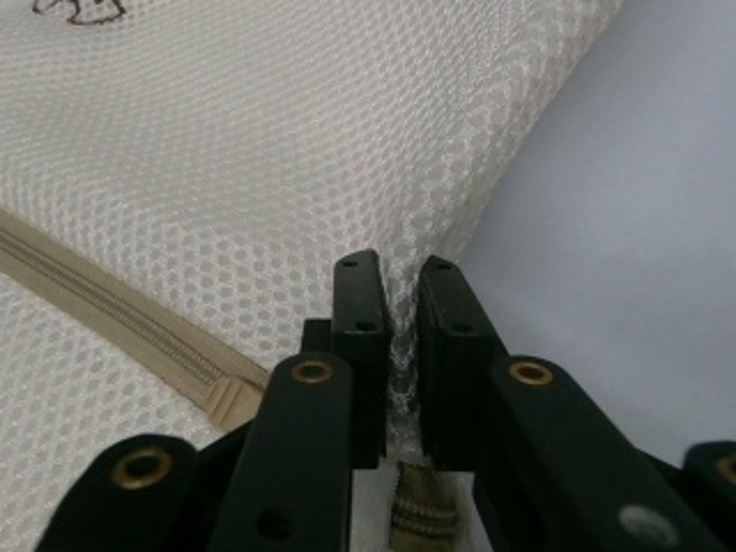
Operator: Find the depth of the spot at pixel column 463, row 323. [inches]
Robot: It's about 3.0 in away.
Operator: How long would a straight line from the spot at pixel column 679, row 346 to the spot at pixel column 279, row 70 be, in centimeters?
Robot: Around 13.6 cm.
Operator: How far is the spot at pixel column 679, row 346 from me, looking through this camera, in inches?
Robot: I'd estimate 4.2 in.
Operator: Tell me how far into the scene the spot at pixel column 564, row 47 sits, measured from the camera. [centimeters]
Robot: It's about 11.0 cm away.
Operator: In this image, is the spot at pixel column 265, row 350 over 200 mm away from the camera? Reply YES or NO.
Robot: NO.
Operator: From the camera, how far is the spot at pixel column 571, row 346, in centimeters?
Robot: 11.0 cm, roughly.
